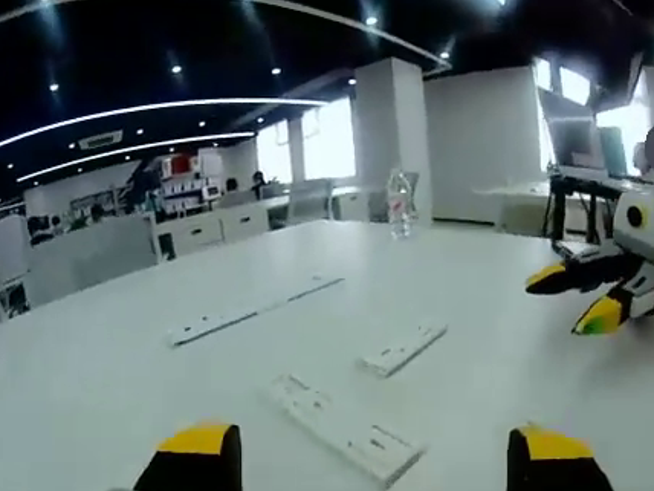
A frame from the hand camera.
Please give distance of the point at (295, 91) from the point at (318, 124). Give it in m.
0.92
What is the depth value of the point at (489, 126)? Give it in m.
4.20
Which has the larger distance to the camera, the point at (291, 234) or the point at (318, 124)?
point at (318, 124)
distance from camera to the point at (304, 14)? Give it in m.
2.87
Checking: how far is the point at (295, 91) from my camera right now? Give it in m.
5.18
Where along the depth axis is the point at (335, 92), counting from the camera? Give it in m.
5.42
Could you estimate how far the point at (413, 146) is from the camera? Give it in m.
4.19
